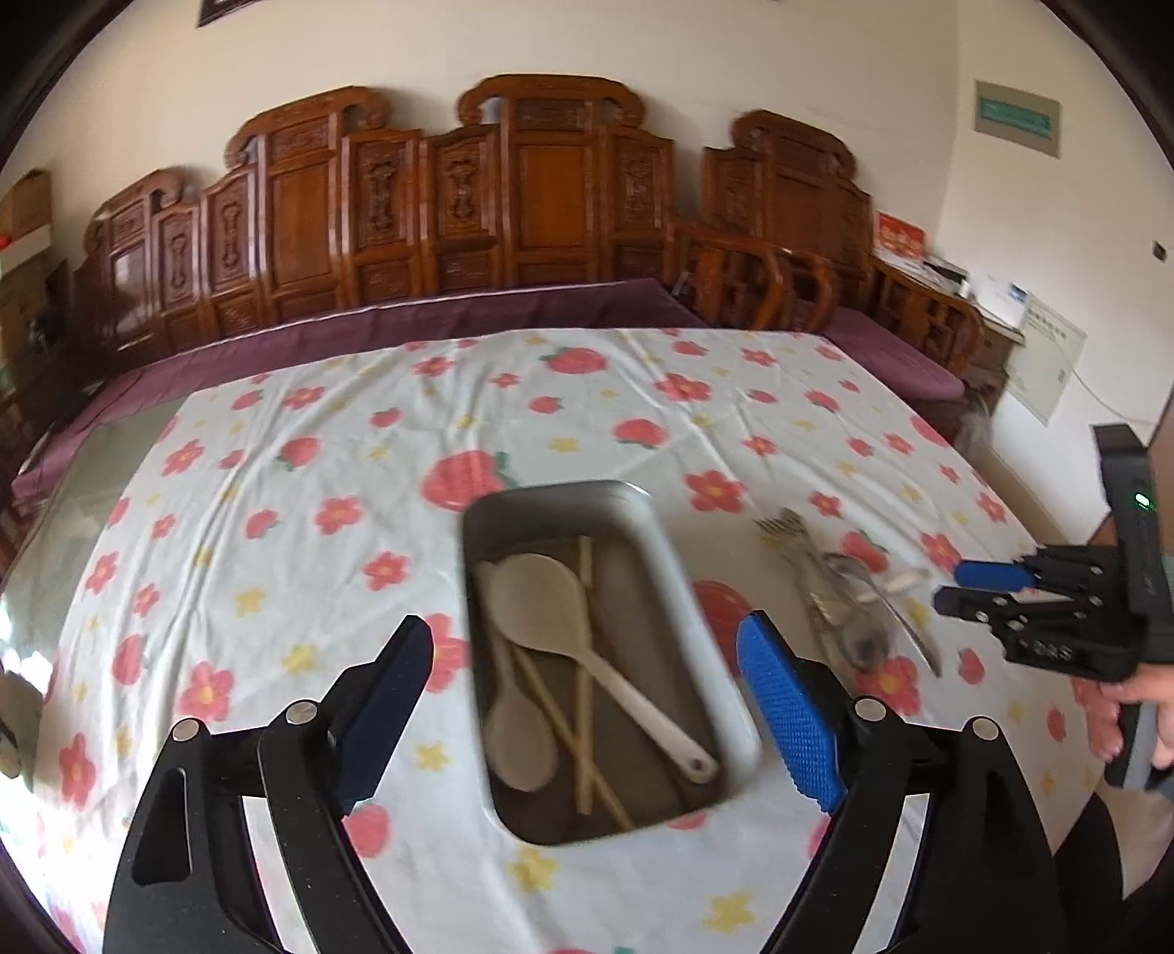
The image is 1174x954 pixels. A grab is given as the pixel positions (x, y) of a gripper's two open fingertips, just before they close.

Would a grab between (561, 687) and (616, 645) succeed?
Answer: Yes

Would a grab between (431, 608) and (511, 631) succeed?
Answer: Yes

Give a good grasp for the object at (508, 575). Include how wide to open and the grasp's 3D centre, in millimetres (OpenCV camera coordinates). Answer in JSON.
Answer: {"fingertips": [[553, 688], [620, 638]], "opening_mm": 52, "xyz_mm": [1, 96, 252]}

